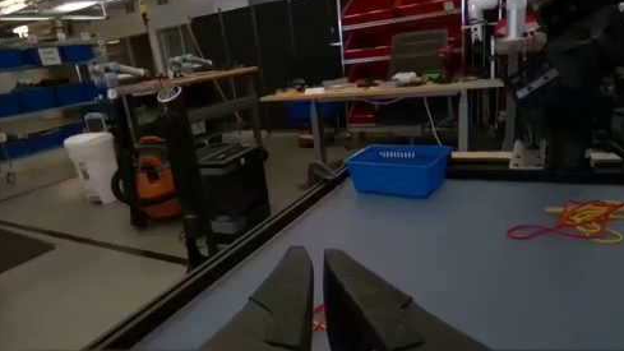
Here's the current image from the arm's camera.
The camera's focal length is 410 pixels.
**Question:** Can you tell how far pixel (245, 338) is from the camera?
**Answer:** 0.06 metres.

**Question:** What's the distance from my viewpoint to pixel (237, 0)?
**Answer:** 4.98 metres.

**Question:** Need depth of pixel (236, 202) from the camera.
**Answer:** 2.47 metres.

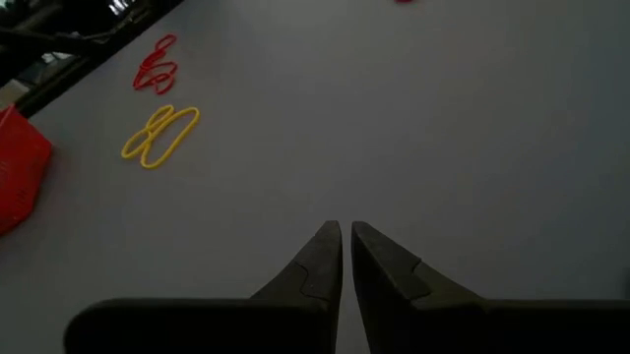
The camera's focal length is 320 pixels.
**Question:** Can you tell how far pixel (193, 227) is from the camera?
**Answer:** 0.20 metres.

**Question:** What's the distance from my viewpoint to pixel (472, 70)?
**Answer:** 0.18 metres.

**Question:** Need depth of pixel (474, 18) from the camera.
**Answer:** 0.21 metres.

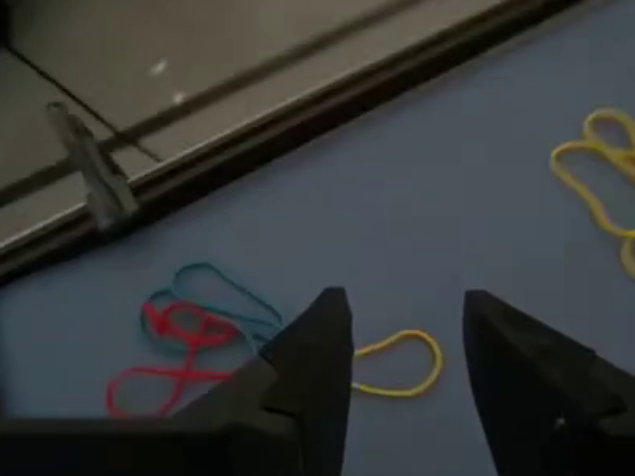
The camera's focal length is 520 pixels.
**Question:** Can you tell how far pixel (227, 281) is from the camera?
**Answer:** 0.28 metres.

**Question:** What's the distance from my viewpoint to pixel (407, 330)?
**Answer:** 0.25 metres.

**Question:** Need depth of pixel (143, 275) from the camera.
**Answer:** 0.29 metres.

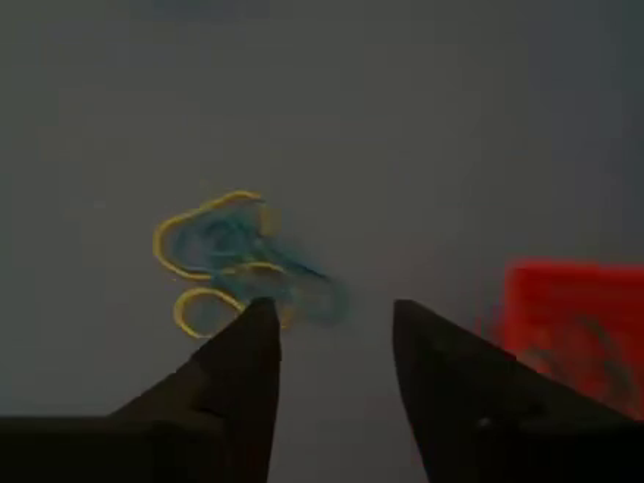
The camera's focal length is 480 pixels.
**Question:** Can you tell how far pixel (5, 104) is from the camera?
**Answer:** 0.29 metres.

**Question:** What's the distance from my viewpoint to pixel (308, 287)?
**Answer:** 0.25 metres.

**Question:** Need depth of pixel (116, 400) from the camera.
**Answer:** 0.23 metres.

